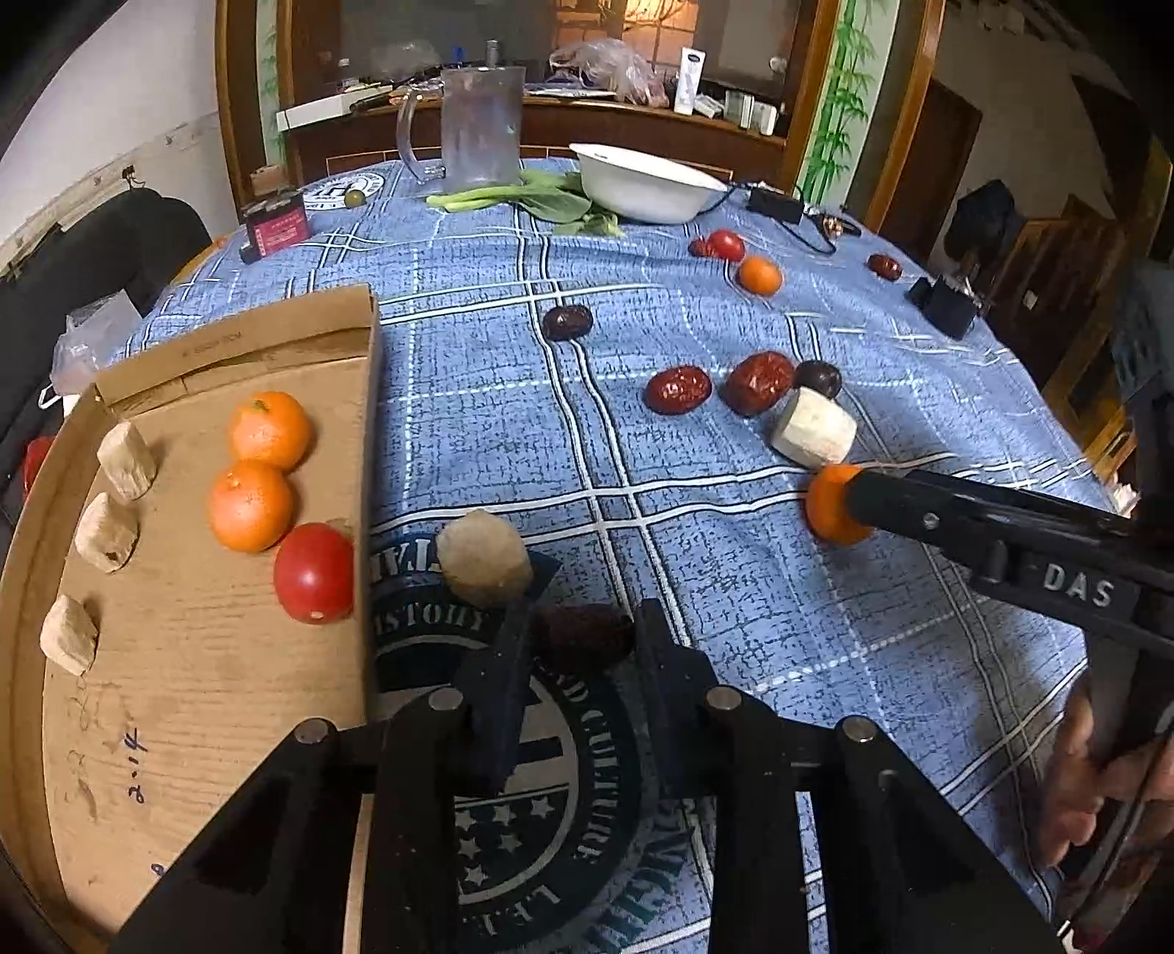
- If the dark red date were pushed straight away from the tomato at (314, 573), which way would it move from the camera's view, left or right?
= right
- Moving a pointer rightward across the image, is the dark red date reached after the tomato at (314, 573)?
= yes
